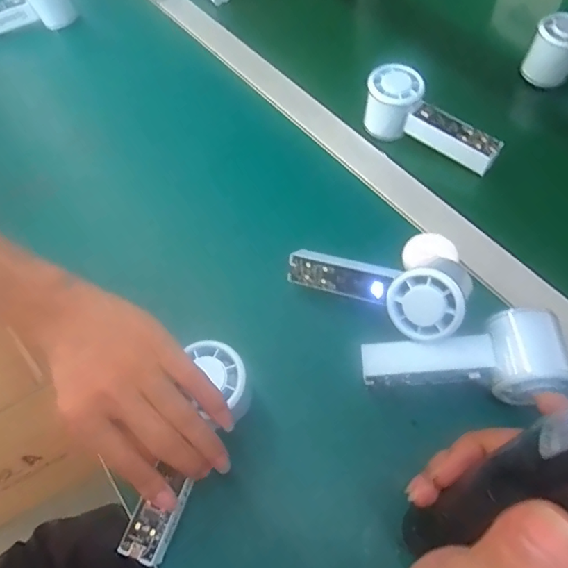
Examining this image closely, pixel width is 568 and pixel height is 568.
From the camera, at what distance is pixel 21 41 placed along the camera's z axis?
743 millimetres

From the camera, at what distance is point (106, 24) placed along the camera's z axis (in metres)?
0.73

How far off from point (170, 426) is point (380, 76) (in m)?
0.40

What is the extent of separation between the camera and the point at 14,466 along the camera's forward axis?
88.0cm

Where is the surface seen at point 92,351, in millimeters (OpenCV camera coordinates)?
(-126, 44, 324)

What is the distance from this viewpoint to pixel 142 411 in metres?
0.31

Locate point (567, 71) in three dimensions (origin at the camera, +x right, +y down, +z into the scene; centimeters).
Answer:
(32.2, -24.1, 55.9)

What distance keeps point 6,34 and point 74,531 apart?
697mm

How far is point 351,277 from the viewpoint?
1.369ft

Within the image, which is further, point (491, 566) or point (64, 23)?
point (64, 23)

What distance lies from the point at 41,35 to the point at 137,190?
262 millimetres

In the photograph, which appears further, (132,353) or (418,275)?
(418,275)

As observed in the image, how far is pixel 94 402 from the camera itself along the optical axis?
0.30 metres

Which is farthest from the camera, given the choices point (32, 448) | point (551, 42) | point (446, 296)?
point (32, 448)

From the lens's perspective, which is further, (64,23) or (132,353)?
(64,23)

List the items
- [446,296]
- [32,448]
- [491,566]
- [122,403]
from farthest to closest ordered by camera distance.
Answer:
[32,448] > [446,296] > [122,403] > [491,566]

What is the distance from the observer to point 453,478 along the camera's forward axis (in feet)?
0.74

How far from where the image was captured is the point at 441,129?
0.50 metres

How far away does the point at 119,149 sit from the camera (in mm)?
776

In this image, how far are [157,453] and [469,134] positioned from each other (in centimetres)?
41.8

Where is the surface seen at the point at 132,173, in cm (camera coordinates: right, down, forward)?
(-24.1, -17.6, 78.8)

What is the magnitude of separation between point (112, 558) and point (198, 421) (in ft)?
0.77
